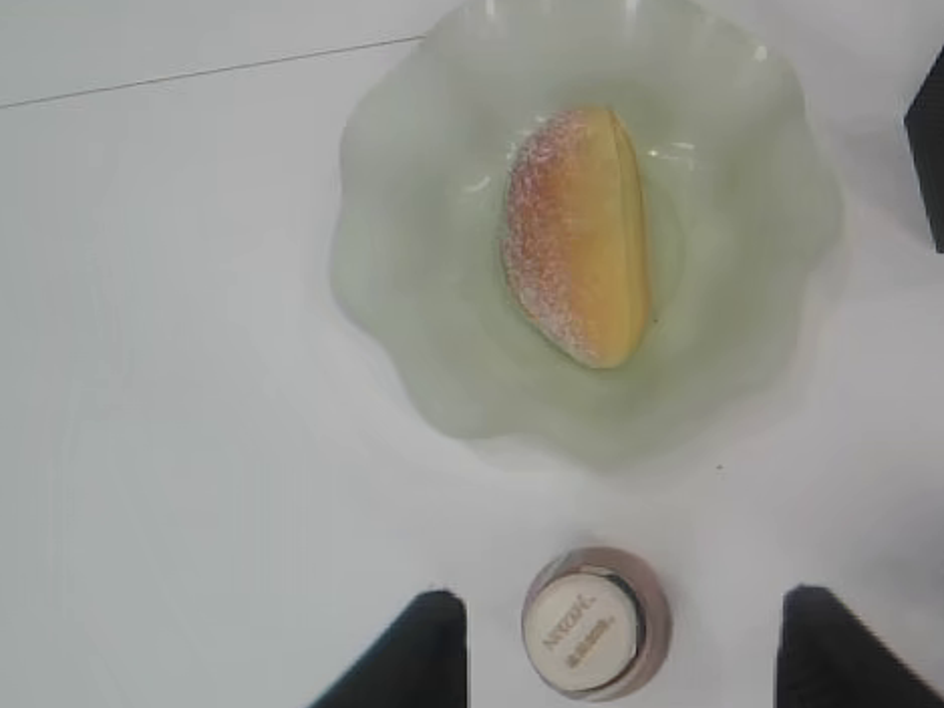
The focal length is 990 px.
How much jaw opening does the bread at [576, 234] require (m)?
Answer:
Close to 0.063 m.
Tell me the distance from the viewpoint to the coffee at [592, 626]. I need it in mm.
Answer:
The depth is 280 mm.
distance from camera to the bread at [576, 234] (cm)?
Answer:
About 41.2 cm.
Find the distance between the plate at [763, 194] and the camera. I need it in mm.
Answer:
That's 448 mm.
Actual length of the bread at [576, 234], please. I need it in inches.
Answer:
About 4.5 in, I think.
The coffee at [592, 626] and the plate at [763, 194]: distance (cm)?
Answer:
Roughly 24.2 cm in a straight line.
